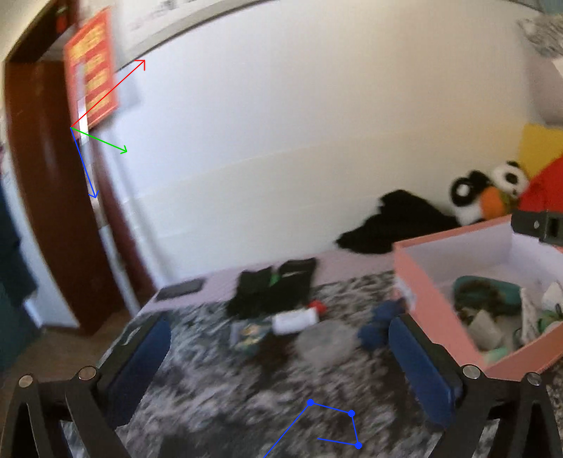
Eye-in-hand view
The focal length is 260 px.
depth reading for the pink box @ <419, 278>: 34.9 centimeters
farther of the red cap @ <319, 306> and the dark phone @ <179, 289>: The dark phone
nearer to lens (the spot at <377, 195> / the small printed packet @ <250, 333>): The small printed packet @ <250, 333>
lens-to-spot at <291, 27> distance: 55.2 centimeters
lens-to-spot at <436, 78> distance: 53.9 centimeters
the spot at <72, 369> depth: 106.7 centimeters
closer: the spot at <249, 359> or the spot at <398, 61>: The spot at <249, 359>
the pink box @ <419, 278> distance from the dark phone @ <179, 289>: 66.3 centimeters
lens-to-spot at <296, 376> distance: 38.1 centimeters
